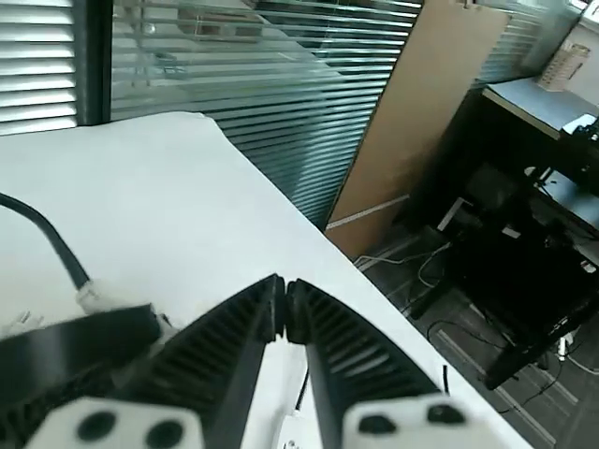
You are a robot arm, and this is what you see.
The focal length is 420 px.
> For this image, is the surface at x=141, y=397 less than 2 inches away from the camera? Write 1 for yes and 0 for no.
0
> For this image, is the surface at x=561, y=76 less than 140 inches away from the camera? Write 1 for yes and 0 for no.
1
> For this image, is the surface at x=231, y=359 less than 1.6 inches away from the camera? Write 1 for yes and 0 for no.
0
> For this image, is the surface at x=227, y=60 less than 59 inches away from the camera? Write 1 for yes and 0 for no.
1
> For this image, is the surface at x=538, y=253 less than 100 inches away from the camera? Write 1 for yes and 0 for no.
1
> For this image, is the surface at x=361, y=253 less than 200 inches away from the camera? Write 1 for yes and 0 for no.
1
